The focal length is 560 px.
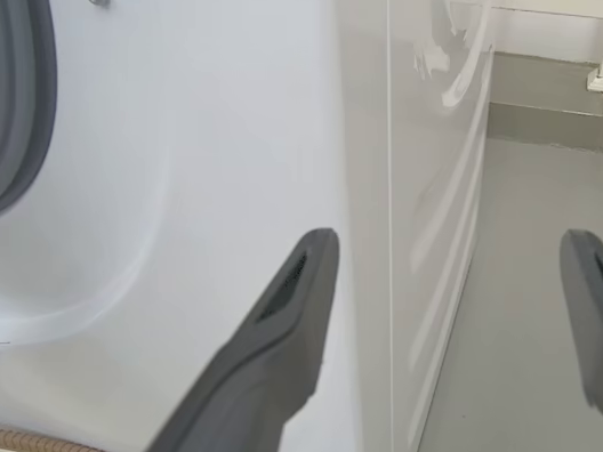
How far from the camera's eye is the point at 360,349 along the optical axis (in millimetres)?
268

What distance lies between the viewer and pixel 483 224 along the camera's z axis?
31.57 inches

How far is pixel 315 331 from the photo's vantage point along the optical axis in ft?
0.306

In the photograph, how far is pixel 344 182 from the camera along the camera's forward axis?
0.211 meters

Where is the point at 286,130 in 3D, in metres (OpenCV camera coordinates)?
(-0.005, -0.034, 0.204)

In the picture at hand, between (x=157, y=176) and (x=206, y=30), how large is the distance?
8.7 cm

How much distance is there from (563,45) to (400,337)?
0.960m

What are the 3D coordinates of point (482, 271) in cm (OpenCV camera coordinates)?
(24.2, 6.2, 72.7)

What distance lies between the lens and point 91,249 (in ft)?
1.057

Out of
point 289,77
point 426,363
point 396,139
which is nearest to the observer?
point 289,77

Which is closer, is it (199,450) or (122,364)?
(199,450)

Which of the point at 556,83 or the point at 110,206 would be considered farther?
the point at 556,83

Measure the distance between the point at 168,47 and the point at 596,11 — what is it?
39.26 inches

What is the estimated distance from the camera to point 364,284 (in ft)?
0.828

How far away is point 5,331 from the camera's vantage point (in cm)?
38.9

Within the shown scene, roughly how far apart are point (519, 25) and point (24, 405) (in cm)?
104.5

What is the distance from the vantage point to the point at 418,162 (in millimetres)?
311

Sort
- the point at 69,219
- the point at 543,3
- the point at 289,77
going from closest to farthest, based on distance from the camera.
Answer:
1. the point at 289,77
2. the point at 69,219
3. the point at 543,3

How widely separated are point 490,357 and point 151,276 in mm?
449

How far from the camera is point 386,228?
268 mm

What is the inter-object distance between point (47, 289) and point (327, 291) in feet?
0.991

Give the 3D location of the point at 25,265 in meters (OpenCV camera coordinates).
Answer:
(-0.153, 0.022, 0.359)

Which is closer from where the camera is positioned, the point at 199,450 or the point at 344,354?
the point at 199,450
